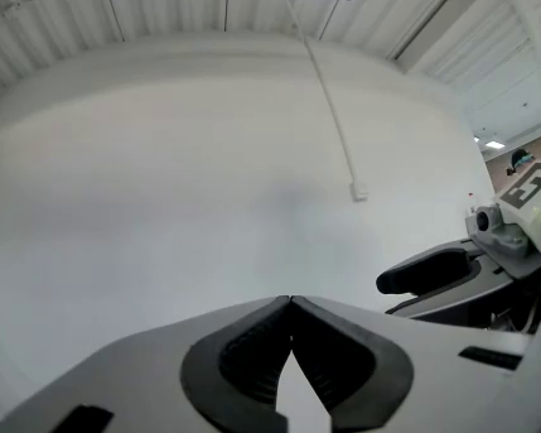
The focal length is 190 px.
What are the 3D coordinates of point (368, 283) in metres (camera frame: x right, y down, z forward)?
(0.455, 0.323, 0.803)

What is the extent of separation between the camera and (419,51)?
893 mm

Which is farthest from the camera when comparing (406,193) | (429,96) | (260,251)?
(429,96)

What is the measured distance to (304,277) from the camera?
0.77m

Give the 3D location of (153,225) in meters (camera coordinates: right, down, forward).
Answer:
(-0.475, 0.040, 0.722)

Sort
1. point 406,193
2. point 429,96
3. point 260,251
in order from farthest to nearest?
1. point 429,96
2. point 406,193
3. point 260,251

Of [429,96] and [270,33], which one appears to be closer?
[270,33]

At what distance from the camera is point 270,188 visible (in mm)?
803

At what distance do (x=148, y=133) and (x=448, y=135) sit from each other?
203.6 cm

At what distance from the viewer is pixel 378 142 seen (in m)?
0.92

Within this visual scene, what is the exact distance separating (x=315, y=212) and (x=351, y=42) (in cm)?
133.4

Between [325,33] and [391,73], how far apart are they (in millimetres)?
602

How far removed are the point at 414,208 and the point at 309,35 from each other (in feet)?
4.36

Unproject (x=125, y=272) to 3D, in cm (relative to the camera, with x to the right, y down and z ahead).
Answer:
(-59.4, 23.1, 68.3)

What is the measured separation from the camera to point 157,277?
0.70 m

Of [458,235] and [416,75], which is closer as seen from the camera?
[458,235]

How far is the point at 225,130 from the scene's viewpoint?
2.651 ft

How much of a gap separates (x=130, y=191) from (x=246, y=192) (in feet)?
1.65

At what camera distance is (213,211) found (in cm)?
76.0

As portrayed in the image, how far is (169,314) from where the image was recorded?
0.68m

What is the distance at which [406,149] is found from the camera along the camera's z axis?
0.95 m

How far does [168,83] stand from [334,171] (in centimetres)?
96.4
